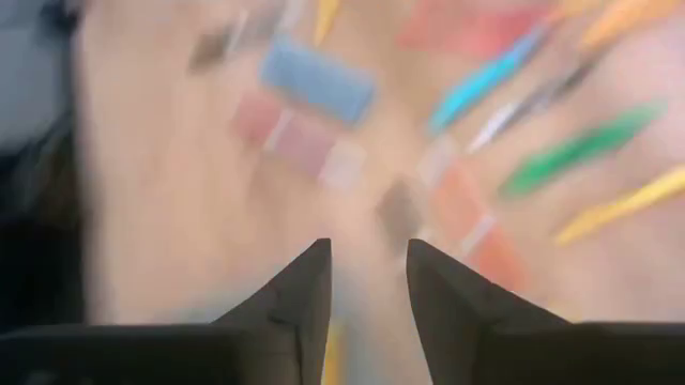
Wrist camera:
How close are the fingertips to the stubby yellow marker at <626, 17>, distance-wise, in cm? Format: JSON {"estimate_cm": 43.6}
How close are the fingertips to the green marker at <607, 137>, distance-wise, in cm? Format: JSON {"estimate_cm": 31.3}
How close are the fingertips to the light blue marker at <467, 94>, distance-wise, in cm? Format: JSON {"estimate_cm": 26.9}
